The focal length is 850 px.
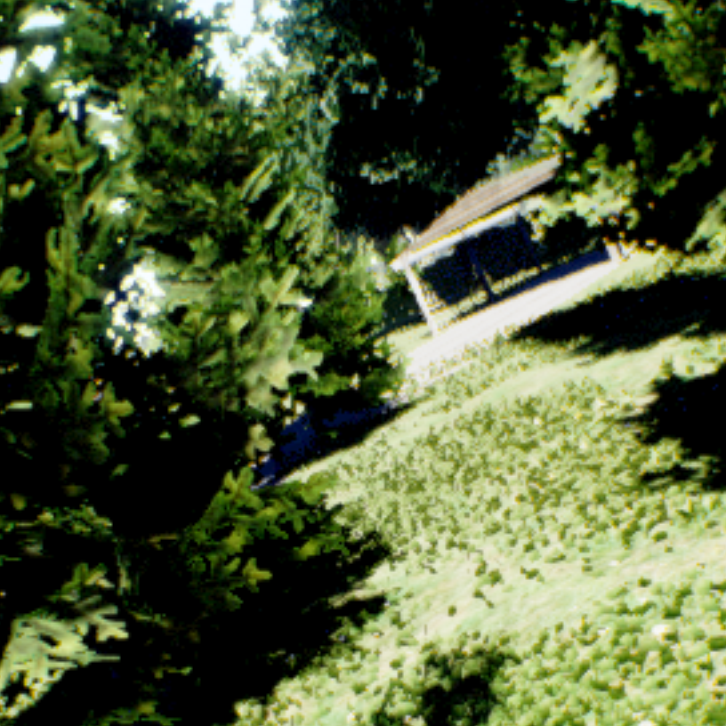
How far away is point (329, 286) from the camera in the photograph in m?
19.6

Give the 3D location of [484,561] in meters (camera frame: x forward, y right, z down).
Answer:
(7.60, 1.12, 1.86)

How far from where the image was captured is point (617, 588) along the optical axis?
226 inches

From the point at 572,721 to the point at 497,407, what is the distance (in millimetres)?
10986

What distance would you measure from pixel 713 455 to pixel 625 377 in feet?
16.4

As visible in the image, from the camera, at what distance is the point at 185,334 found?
6.57 meters

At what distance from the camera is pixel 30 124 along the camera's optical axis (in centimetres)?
631

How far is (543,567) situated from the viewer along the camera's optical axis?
22.8 ft

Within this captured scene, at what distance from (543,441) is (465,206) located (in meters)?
25.8

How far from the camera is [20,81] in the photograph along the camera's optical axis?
6.06 metres

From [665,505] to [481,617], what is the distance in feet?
6.20

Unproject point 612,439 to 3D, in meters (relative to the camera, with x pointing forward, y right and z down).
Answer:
(9.53, 2.81, 0.92)

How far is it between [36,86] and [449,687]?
4.91 meters

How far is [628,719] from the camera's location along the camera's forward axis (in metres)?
4.15

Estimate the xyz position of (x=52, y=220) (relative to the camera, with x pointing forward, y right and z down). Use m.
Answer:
(6.52, -2.20, -0.92)

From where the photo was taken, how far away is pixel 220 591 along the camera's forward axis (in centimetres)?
581

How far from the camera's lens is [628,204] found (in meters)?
12.6

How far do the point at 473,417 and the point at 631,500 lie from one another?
7.61 m
